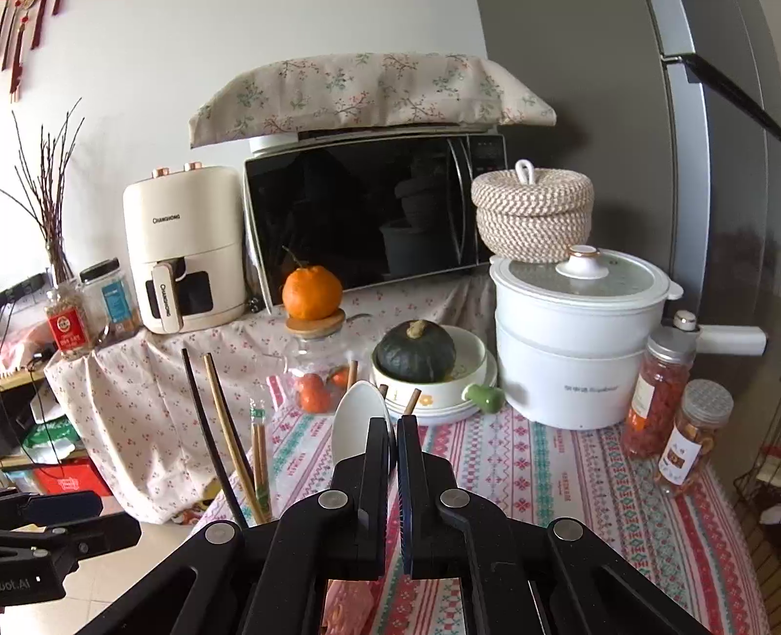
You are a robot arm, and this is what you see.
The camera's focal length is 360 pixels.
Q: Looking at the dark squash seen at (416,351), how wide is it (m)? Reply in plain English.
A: About 0.106 metres, judging by the image.
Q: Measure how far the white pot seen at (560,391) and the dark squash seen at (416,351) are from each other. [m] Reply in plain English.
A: Looks like 0.180 metres.
